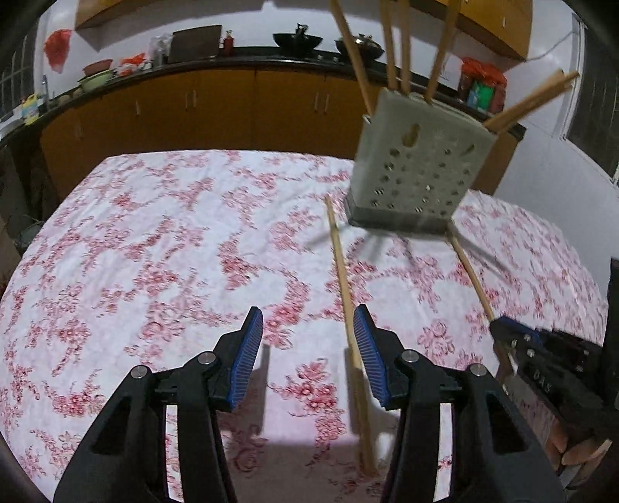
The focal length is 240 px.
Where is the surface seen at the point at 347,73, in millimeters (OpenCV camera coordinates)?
(211, -962, 1016)

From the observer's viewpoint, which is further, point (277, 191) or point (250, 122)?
point (250, 122)

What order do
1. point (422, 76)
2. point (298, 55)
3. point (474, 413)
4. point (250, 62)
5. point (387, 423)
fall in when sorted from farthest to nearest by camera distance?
point (422, 76) > point (298, 55) > point (250, 62) > point (387, 423) > point (474, 413)

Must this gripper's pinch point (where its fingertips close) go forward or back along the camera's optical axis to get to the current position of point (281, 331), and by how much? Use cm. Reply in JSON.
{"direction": "forward", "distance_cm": 2.8}

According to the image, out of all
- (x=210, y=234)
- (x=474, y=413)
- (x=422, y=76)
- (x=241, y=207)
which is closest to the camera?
(x=474, y=413)

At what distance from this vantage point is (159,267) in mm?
177

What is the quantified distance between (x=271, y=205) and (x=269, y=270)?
9.1 cm

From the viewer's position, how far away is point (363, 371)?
0.145 meters

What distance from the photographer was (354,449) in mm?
106

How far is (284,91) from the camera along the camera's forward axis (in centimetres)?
109.0

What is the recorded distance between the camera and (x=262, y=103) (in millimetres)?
1137

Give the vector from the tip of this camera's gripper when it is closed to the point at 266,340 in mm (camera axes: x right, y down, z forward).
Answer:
(-29, 26, 23)

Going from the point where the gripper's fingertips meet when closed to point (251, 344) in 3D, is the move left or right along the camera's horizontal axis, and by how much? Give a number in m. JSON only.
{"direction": "left", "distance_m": 0.025}

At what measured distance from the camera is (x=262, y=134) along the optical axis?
1274mm

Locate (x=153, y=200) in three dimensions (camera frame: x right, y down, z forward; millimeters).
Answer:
(-186, -61, 238)

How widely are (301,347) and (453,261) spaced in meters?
0.195

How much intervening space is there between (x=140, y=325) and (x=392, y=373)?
16.8 centimetres

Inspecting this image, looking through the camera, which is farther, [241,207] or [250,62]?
[250,62]

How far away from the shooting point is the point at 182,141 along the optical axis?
1.254 metres

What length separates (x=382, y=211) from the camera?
24.1cm

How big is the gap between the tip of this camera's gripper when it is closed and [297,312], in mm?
43

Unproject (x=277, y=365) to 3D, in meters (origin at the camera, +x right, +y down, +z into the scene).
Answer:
(-0.020, 0.074, 0.141)

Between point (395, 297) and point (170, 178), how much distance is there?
0.305 metres

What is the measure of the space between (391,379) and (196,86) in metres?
1.515

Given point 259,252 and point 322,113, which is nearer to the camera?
point 259,252

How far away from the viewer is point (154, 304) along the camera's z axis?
0.503 ft

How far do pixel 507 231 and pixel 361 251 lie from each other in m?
0.321
